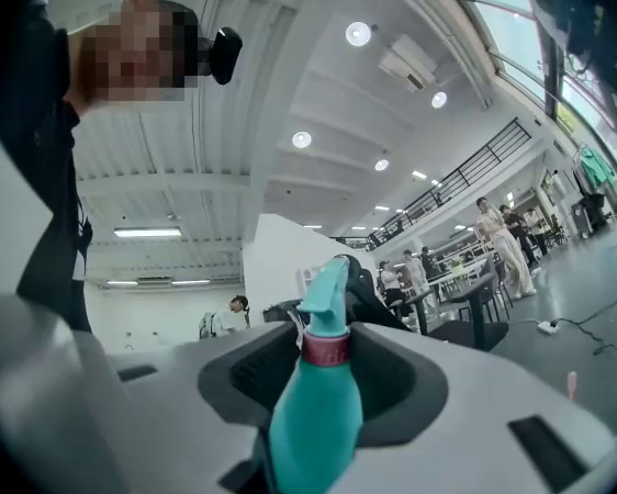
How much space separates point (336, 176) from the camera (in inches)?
239.29

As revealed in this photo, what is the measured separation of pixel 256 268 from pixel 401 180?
6499 millimetres

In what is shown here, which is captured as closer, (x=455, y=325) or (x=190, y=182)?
(x=455, y=325)

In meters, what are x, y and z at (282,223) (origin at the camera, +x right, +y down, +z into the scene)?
(-0.710, -0.645, 4.510)

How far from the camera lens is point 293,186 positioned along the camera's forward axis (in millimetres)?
6031

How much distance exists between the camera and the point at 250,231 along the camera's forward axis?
2904 millimetres

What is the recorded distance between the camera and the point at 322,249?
4.665m

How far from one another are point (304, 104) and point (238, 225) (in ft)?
11.591

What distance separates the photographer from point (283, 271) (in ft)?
12.428

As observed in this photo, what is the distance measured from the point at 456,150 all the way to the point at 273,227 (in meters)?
6.194

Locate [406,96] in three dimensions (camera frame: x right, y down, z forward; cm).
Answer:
(278.2, -442.6, 328.8)

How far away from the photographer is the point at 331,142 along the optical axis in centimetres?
478.2

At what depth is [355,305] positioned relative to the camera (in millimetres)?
1150

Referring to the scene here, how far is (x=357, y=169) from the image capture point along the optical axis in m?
5.908

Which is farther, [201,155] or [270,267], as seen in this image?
[270,267]

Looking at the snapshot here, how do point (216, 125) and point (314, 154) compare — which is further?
point (314, 154)

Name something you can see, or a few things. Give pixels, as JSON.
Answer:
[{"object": "red collar", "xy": [326, 349]}]

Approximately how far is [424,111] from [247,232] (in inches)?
249.95
